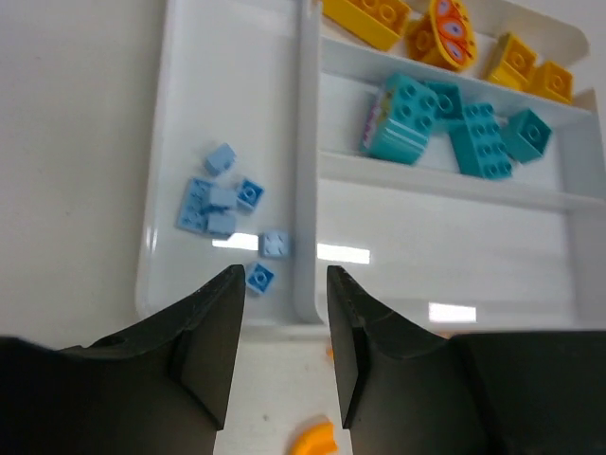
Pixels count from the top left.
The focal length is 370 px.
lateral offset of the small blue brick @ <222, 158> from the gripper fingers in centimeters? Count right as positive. -4.3
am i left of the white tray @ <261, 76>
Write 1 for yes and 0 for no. 0
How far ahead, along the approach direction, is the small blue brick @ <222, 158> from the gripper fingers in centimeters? 9.1
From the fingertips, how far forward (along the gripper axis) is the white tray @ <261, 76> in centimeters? 16.3
